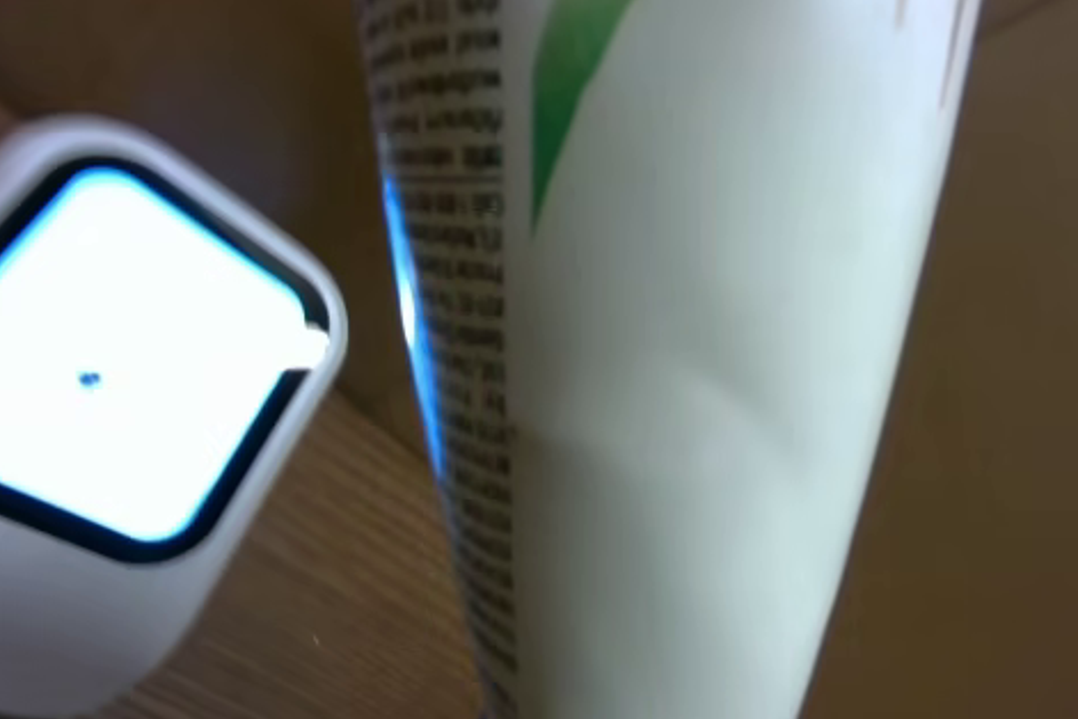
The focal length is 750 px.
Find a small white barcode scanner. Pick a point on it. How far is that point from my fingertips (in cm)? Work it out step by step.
Where the fingertips would meet: pixel (634, 668), depth ≈ 9.5 cm
Small white barcode scanner: pixel (131, 326), depth ≈ 17.4 cm
Forward = object depth - fingertip depth = 17.4 - 9.5 = 7.9 cm
Right of the fingertips ≈ -11.9 cm
Down from the fingertips ≈ -5.1 cm
Distance = √(forward² + right² + down²) = √(7.9² + (-11.9)² + (-5.1)²) = 15.2 cm
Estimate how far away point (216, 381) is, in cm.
18.5
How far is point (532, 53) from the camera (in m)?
0.048
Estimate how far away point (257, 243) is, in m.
0.195
